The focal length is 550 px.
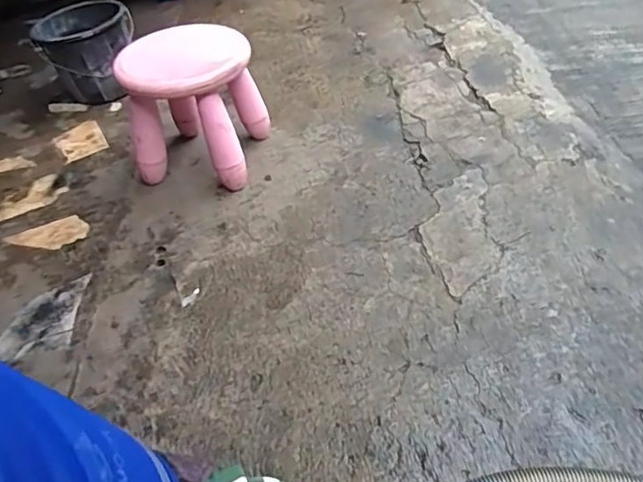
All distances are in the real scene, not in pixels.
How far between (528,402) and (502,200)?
465 millimetres

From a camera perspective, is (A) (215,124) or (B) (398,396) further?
(A) (215,124)

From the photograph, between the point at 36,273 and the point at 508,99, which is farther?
the point at 508,99

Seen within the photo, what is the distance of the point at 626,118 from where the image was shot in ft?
4.79

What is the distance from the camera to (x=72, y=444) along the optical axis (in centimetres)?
21.7

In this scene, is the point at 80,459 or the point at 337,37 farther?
the point at 337,37

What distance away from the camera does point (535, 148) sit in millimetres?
1290

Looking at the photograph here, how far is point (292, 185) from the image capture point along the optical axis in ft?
4.15

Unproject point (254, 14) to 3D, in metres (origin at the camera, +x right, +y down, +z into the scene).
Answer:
(-0.247, -0.845, 1.996)

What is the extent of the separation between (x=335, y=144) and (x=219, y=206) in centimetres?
33.8

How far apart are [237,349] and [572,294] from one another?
0.62 meters

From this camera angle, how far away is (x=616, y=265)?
1.05 m

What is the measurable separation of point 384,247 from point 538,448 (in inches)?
18.04

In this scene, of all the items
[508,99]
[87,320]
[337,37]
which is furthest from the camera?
[337,37]

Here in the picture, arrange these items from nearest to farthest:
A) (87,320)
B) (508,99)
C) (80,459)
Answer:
(80,459) < (87,320) < (508,99)

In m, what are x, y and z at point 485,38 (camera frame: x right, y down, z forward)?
(0.519, -0.640, 1.673)

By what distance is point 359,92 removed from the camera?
1533 millimetres

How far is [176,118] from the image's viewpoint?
4.540 feet

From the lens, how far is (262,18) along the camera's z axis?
195.2cm

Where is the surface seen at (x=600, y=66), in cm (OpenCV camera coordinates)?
(85.1, -53.1, 160.4)

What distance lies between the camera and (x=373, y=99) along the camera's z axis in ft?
4.92

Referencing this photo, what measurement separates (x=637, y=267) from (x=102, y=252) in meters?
1.08

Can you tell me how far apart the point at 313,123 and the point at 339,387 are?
0.77m
